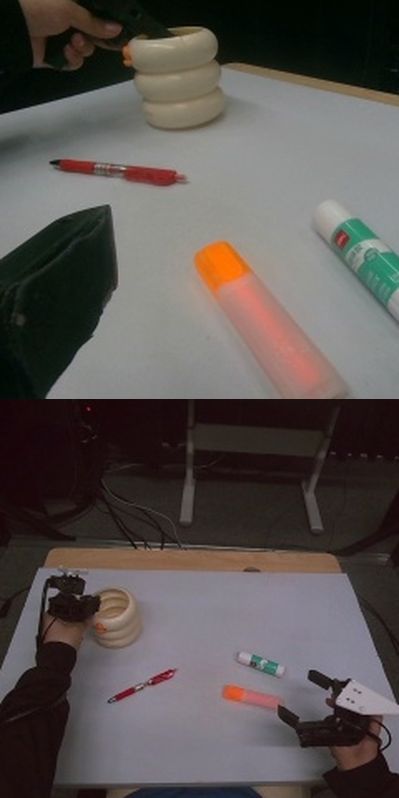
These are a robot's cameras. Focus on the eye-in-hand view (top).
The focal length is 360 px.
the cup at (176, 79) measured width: 9.6 cm
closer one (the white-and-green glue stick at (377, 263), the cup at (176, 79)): the white-and-green glue stick
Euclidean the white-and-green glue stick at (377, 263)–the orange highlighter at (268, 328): 7.2 cm
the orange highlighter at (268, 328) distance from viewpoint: 17.8 cm
